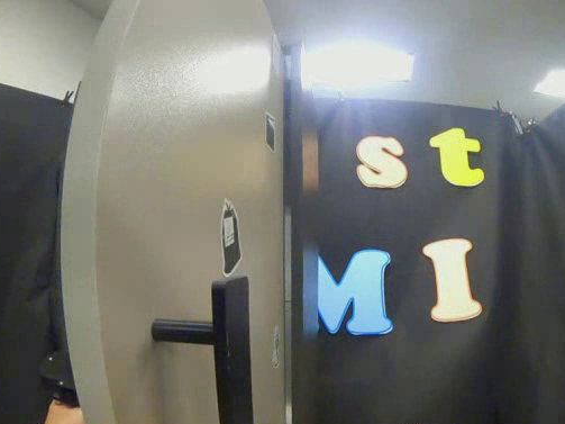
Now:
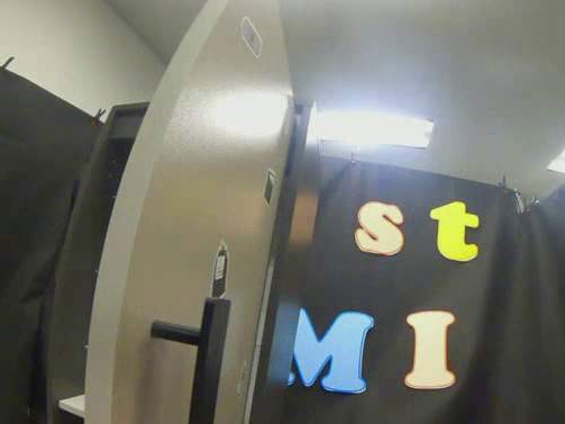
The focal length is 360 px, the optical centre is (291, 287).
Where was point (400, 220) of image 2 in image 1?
[400, 152]
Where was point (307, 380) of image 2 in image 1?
[332, 327]
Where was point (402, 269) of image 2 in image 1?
[410, 200]
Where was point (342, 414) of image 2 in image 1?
[374, 357]
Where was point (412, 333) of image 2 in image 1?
[431, 264]
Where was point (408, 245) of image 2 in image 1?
[412, 176]
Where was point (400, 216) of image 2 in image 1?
[399, 148]
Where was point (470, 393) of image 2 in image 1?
[498, 320]
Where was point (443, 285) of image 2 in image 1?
[454, 212]
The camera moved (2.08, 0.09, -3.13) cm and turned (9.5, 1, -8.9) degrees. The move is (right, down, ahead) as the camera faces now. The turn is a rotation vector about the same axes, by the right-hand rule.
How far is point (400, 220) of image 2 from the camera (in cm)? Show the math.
Match in image 1: (400, 152)
Lens distortion: too large to triangulate
Depth by eye ≈ 106.3 cm
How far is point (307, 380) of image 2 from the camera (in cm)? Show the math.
Match in image 1: (332, 327)
Lens distortion: too large to triangulate
Depth by eye ≈ 92.0 cm
